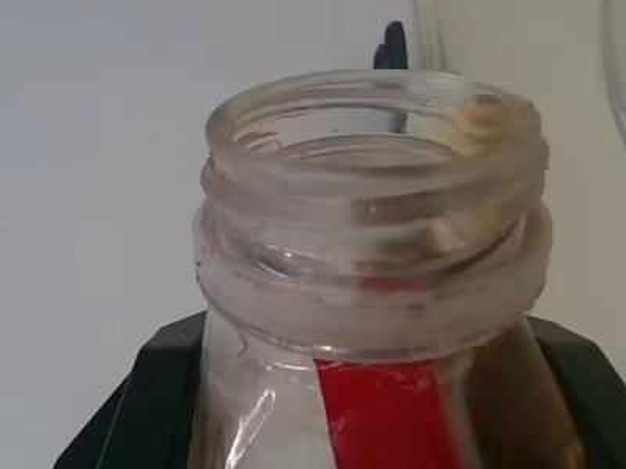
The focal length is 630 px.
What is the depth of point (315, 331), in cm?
6.3
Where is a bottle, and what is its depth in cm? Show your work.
Location: (414, 345)
Edges: (202, 359), (543, 359)
Size in the image = 543 − 202 = 341 px
Real size ≈ 3.7 cm
Depth = focal length × real size ÷ size in the image = 630 × 3.7 ÷ 341 = 6.8 cm
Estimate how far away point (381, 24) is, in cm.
69.0
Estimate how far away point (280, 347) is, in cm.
6.4
